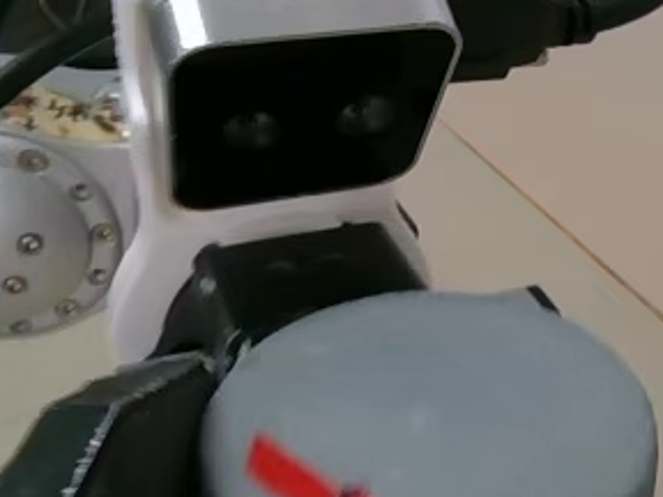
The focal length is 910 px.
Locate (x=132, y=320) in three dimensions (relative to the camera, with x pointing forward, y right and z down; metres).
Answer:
(0.178, -0.037, 0.014)

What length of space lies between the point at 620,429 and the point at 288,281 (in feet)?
0.244

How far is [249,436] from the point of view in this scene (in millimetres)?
91

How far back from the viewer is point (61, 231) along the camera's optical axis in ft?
0.712

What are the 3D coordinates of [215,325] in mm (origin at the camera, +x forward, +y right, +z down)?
(146, -18, 12)

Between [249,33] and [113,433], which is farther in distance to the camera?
[249,33]

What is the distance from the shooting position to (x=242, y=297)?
0.484ft

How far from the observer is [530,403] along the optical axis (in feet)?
0.303

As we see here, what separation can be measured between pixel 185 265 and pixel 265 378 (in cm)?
7.3

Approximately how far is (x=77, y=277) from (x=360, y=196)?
9.0 centimetres

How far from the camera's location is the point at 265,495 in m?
0.084

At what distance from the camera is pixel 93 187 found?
0.711 ft

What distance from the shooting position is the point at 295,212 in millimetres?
164

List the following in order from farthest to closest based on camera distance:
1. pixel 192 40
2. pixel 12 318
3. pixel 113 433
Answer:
pixel 12 318, pixel 192 40, pixel 113 433

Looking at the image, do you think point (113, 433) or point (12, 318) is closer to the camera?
point (113, 433)

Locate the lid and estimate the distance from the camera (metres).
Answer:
(433, 445), 0.087 metres

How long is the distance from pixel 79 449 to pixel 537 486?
40mm

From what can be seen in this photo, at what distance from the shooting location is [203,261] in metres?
0.161
